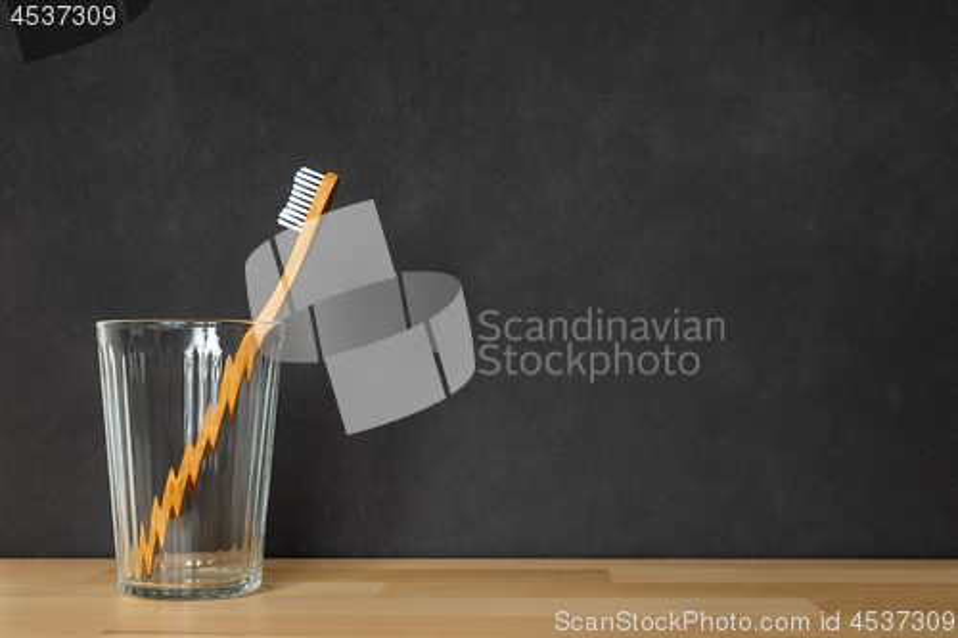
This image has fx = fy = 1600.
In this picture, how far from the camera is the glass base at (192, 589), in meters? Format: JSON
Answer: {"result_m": 0.662}
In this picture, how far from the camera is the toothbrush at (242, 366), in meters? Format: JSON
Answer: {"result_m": 0.672}
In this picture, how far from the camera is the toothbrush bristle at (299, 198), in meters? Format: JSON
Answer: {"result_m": 0.726}
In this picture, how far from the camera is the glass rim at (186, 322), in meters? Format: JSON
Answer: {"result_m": 0.670}
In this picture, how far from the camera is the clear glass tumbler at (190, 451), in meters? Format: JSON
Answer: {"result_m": 0.665}
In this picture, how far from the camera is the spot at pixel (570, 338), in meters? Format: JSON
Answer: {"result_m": 0.774}
